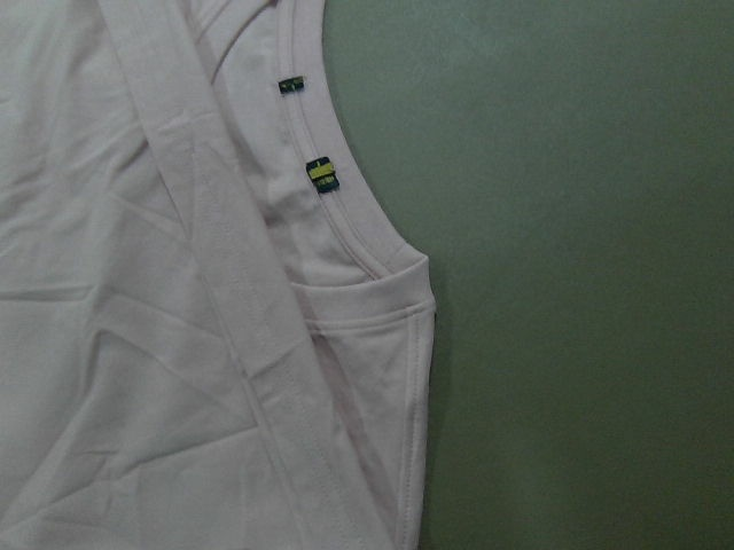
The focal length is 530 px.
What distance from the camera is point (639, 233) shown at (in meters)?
0.238

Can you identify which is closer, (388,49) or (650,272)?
(650,272)

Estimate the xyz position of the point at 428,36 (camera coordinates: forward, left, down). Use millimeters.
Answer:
(260, -29, -116)

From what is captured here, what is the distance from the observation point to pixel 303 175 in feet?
0.840

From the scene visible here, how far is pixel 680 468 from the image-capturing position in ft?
0.741

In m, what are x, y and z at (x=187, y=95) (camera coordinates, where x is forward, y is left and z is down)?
(0.265, 0.090, -0.089)

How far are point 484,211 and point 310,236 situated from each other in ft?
0.273

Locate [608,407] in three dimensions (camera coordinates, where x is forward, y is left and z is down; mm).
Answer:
(232, -105, 59)

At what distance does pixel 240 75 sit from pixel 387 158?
86 mm

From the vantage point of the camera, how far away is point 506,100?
252 mm

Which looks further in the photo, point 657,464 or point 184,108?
point 184,108

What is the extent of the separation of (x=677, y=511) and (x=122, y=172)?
30.0 cm

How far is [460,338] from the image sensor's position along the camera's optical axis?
242mm

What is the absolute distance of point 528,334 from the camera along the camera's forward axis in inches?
9.41

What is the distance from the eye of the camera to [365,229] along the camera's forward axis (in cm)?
25.1

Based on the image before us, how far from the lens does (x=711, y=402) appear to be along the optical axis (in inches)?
8.95

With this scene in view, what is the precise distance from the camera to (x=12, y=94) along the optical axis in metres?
0.280

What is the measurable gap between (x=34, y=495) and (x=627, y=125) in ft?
1.085

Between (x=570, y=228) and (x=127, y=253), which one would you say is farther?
(x=127, y=253)

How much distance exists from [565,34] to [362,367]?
7.26 inches

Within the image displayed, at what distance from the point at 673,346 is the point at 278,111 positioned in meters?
0.212
